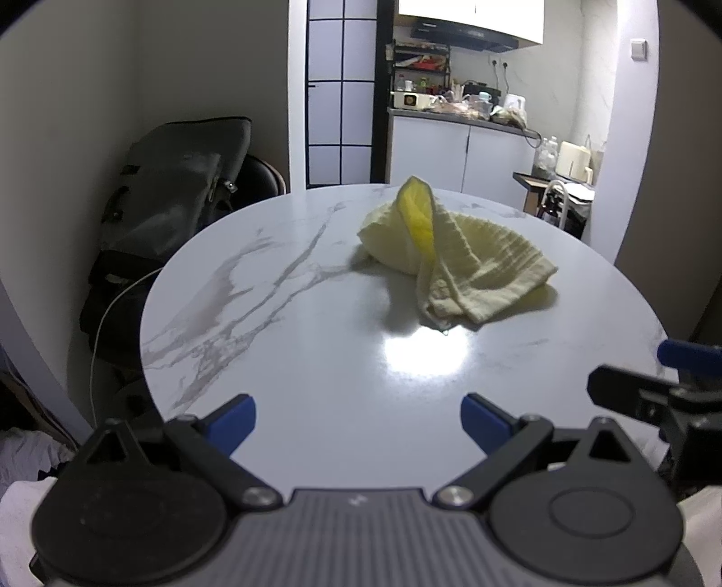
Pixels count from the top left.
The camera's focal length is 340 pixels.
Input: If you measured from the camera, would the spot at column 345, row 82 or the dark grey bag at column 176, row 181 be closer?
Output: The dark grey bag at column 176, row 181.
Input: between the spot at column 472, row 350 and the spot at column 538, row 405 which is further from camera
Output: The spot at column 472, row 350.
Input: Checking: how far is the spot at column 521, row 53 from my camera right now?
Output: 1717 millimetres.
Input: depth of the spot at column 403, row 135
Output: 1822 millimetres.
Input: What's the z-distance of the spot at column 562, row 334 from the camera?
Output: 244 millimetres.
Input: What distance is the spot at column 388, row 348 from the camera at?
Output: 228 millimetres.
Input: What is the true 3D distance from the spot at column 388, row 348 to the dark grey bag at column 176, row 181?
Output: 679 millimetres.
